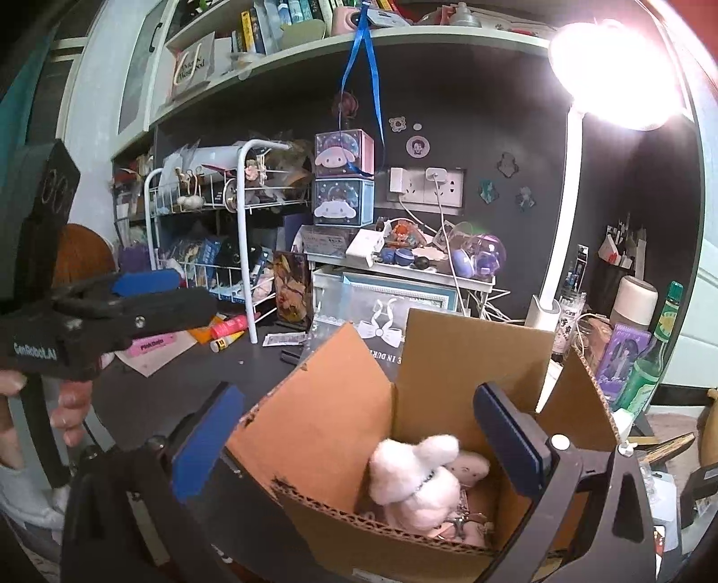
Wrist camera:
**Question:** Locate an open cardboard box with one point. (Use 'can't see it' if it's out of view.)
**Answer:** column 340, row 417

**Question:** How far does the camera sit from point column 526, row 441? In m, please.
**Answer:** 0.068 meters

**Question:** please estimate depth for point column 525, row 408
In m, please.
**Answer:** 0.191 meters

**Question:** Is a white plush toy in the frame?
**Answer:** yes

